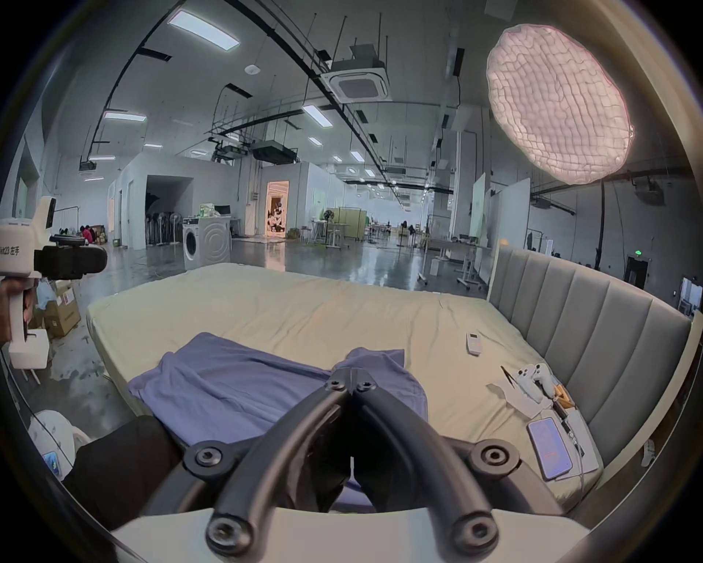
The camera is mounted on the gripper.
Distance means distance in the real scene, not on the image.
Question: how far is it the spot at pixel 440,189 to the spot at pixel 226,411
Answer: 8.2 m

Question: How far away does the spot at pixel 440,189 sit from the point where this was shot?
Answer: 6.8 m

Question: What's the distance to the spot at pixel 361,195 from the camera position?
Answer: 7.6 m

Question: From the camera, how far is the spot at pixel 506,335?
Answer: 0.7 m

Question: Next: the spot at pixel 226,411 or the spot at pixel 271,193, which is closer to the camera?
Answer: the spot at pixel 226,411

Question: Is the spot at pixel 453,125 more in the foreground than the spot at pixel 218,191?
Answer: yes

Question: Next, the distance between the spot at pixel 271,193 and the spot at pixel 361,195.
Answer: 3.7 m

Question: How far are the spot at pixel 453,125 and the spot at pixel 218,191 from each other?
Answer: 8.1 m

